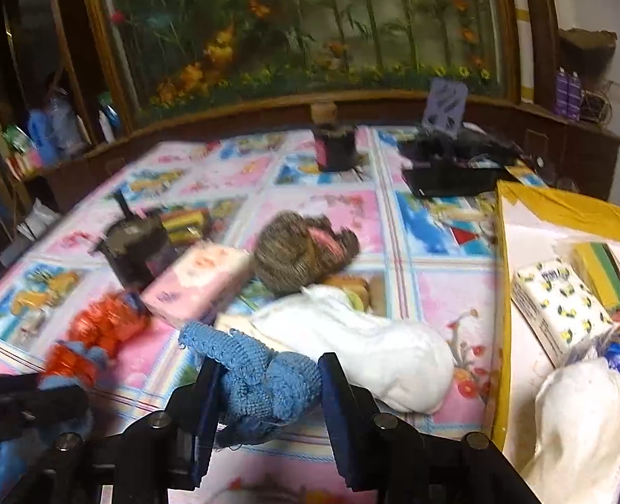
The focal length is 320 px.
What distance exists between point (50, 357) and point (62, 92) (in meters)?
1.94

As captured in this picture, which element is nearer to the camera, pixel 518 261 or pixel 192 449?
pixel 192 449

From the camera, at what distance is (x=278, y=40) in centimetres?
111.1

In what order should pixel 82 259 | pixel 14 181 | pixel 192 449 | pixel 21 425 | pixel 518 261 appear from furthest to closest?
pixel 14 181
pixel 82 259
pixel 518 261
pixel 21 425
pixel 192 449

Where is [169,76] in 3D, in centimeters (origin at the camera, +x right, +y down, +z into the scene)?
(-61.9, -84.3, 120.1)

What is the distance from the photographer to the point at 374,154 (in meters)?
0.46

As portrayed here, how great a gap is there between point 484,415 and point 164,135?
1.52m

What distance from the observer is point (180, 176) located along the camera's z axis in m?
0.49

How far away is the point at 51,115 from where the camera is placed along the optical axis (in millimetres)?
1154

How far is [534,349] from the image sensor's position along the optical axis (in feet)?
0.51

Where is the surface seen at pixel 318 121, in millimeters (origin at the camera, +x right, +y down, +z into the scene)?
(15, -170, 386)

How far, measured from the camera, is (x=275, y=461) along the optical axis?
129 millimetres

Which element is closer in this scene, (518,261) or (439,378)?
(439,378)

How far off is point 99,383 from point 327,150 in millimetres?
359

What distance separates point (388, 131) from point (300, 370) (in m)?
0.56

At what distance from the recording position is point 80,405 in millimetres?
118

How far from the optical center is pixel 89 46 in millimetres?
1078

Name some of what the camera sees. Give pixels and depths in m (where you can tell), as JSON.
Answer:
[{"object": "yellow-green sponge", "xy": [602, 267]}, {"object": "lemon-print tissue pack", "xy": [556, 303]}, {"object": "blue knitted cloth", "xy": [268, 380], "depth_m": 0.107}, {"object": "white sock", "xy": [366, 339], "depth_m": 0.153}, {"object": "white cloth", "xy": [581, 416]}]
